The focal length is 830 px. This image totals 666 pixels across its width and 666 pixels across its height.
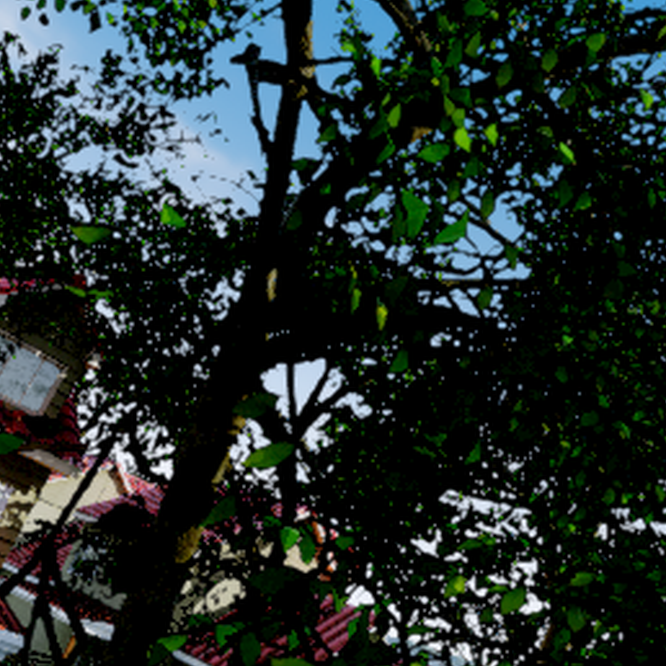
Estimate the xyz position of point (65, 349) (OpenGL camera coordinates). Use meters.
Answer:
(-5.10, -0.30, -16.15)

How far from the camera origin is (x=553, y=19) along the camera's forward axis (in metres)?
5.73

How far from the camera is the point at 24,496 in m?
15.6

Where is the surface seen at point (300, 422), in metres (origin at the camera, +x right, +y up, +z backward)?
(-0.64, -1.89, -17.76)

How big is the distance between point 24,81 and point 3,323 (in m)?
14.8

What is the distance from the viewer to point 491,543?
628 cm

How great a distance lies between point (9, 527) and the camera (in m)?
15.5

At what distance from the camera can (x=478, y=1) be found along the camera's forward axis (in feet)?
11.4

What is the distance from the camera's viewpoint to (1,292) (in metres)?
15.0

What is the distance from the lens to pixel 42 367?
15886mm

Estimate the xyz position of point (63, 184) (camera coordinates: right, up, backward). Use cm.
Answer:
(-559, 312, -1748)

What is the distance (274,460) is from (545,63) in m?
3.10

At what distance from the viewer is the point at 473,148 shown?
4.60 metres

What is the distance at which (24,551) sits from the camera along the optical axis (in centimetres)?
3901

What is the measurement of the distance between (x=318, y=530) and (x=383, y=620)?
27248 mm

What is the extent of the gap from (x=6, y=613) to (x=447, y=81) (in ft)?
43.4

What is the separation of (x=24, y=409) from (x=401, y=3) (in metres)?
10.0
